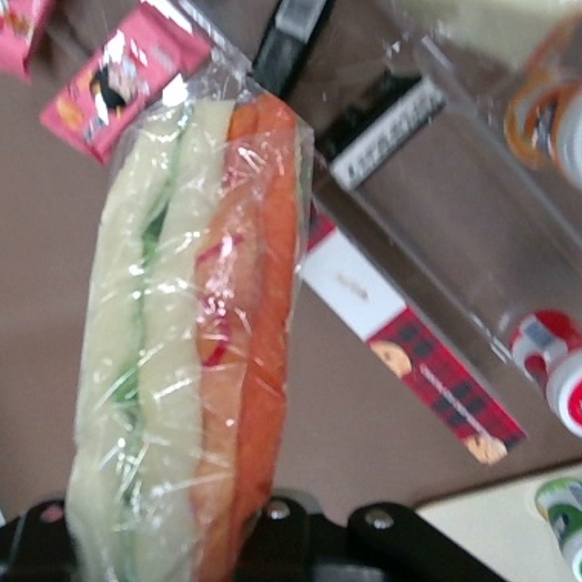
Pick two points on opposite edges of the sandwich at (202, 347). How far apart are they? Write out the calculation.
True size ≈ 4.0 cm
Opposite edges: (85, 334), (286, 358)
Size in pixels = sqrt((286 - 85)^2 + (358 - 334)^2) = 202 px
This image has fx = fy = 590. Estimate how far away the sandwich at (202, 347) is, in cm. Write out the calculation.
Distance = focal length * true size / size in pixels = 590 * 4.0 / 202 = 11.7 cm
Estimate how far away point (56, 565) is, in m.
0.091
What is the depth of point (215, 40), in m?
0.447
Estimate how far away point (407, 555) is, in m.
0.094
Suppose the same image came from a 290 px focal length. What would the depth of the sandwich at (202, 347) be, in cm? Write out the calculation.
Distance = focal length * true size / size in pixels = 290 * 4.0 / 202 = 5.7 cm
